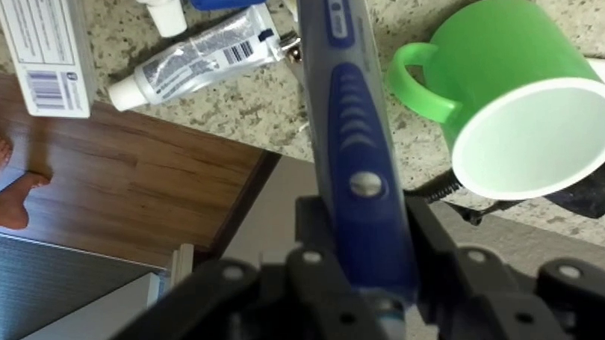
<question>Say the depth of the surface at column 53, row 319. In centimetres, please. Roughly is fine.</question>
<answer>228 cm or so.</answer>
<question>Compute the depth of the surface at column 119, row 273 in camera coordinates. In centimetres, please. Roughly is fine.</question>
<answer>206 cm.</answer>
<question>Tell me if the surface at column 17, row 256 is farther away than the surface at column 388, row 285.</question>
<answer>Yes</answer>
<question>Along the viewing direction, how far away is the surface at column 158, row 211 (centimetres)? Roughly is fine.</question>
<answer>Depth: 181 cm.</answer>
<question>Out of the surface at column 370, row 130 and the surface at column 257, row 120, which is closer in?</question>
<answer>The surface at column 370, row 130 is the nearer one.</answer>
